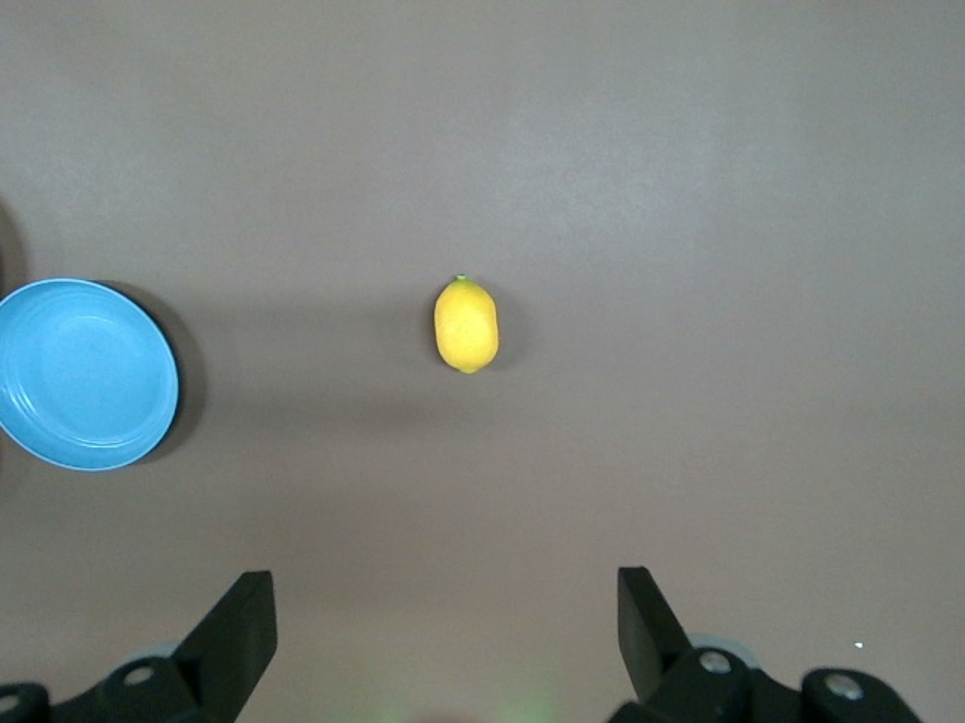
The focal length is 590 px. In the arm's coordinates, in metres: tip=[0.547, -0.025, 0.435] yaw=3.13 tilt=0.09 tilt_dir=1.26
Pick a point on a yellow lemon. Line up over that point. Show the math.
Yellow lemon: at (468, 330)
Spot straight below the gripper: (480, 345)
Gap right in the picture ≈ -0.011 m
Gap up in the picture ≈ 0.014 m
Picture right, in the arm's axes = (cos(yaw), sin(yaw)) = (cos(3.13), sin(3.13)) = (-1.000, 0.012)
Picture up, in the arm's axes = (-sin(yaw), cos(yaw)) = (-0.012, -1.000)
Move = gap right × picture right + gap up × picture up = -0.011 × (-1.000, 0.012) + 0.014 × (-0.012, -1.000) = (0.011, -0.014) m
New position = tip + move = (0.547, -0.025) + (0.011, -0.014) = (0.558, -0.039) m
Distance to move = √(0.011² + (-0.014)²) = 0.018 m
Lined up already (within 0.02 m)? 0.018 < 0.02, so yes
